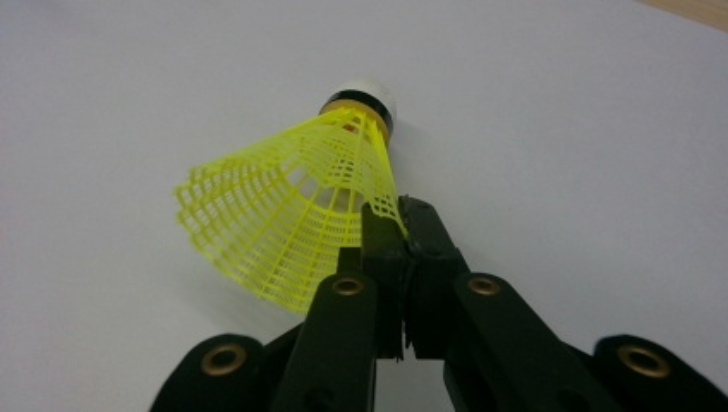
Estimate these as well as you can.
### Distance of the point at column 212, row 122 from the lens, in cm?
16.1

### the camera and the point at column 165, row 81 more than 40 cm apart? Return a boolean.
false

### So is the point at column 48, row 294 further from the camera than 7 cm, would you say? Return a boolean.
true

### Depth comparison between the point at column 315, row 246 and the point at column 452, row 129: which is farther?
point at column 452, row 129

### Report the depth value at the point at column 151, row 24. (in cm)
19.4

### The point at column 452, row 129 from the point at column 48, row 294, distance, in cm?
16.1

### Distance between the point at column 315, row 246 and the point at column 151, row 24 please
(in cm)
16.7

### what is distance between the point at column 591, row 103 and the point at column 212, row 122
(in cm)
17.3

